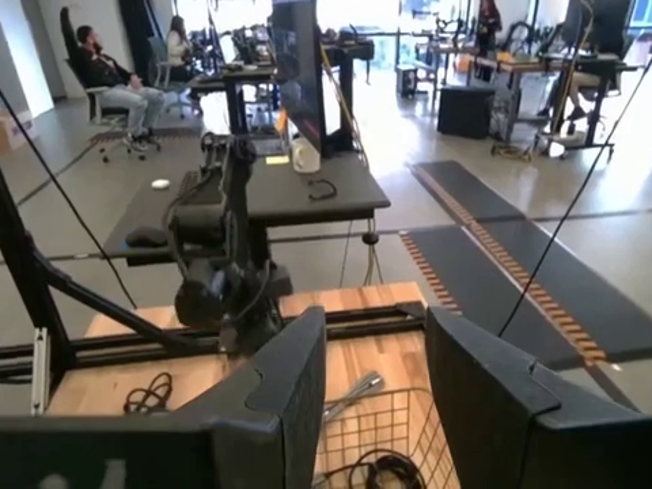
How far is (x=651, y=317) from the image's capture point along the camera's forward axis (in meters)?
2.34

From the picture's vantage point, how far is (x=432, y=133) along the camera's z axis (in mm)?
5586

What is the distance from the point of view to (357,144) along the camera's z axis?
1.61 m

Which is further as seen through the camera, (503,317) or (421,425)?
(503,317)

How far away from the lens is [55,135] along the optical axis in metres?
5.48

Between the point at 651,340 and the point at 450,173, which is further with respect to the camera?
the point at 450,173

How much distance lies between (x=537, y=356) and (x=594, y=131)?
3684mm

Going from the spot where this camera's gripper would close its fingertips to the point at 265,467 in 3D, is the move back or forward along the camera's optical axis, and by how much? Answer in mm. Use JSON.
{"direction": "back", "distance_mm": 60}

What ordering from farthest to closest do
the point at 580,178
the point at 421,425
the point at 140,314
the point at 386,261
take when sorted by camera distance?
1. the point at 580,178
2. the point at 386,261
3. the point at 140,314
4. the point at 421,425

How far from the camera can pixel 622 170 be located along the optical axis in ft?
13.97

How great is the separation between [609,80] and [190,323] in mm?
5235

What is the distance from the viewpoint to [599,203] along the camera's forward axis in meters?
3.61

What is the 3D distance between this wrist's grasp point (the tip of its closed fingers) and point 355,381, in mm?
763

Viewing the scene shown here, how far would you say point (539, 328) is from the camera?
228.8 cm

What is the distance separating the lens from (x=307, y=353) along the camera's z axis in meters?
0.08

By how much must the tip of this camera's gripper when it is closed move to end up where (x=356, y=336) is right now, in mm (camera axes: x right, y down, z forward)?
(52, 177, 834)

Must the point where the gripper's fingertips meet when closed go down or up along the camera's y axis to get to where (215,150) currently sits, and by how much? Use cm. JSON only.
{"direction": "up", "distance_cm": 16.6}

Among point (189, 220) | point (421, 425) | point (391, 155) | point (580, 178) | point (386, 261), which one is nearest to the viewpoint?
point (189, 220)

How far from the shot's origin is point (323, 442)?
71.8cm

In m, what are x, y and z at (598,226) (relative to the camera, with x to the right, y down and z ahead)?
(2.075, -0.140, 3.281)

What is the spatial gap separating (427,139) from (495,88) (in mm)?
952

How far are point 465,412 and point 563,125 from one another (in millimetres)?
5756

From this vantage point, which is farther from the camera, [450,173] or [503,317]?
[450,173]

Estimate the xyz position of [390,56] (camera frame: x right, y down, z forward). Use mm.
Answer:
(887, -2576, 6018)

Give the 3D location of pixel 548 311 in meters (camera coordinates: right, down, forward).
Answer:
(1.233, 0.373, 2.401)

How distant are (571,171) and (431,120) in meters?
2.28

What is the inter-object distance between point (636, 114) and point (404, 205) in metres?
3.96
